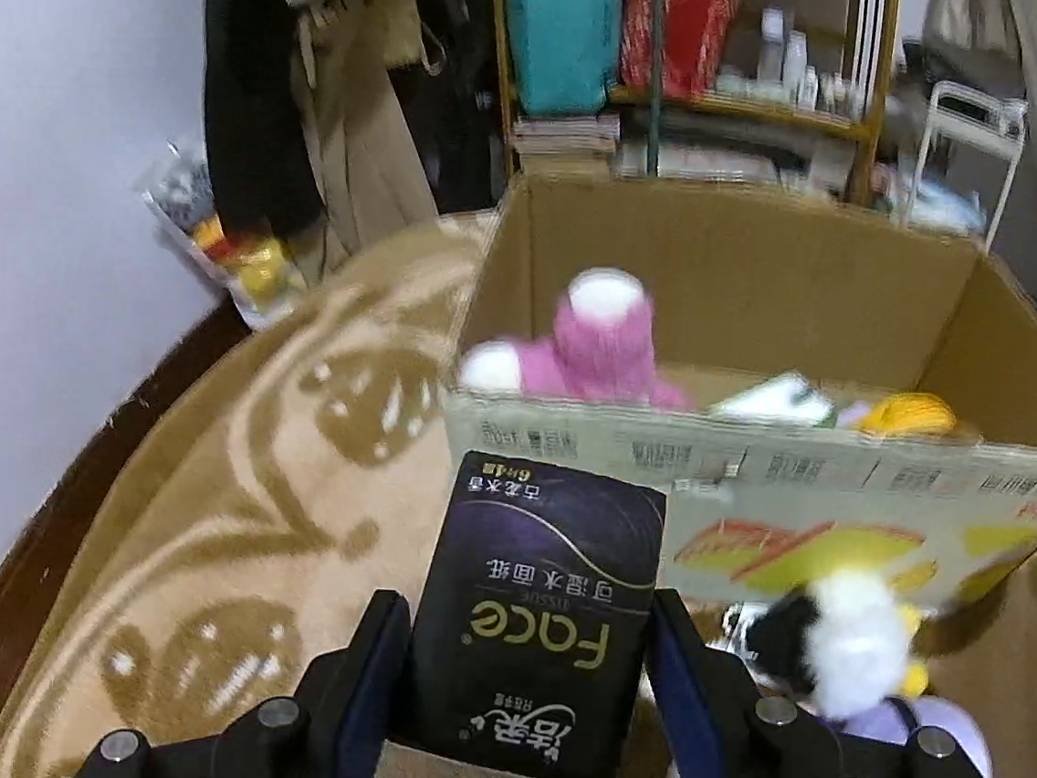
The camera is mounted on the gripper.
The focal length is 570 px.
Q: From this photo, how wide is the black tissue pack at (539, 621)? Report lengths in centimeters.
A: 4.5 cm
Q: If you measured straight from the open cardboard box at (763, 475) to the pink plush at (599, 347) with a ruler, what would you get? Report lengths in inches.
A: 2.3 in
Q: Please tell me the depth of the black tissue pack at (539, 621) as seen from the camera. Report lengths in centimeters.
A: 10.4 cm
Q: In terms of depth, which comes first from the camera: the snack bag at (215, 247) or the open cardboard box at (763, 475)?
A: The open cardboard box
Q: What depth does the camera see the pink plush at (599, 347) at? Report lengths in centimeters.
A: 15.5 cm
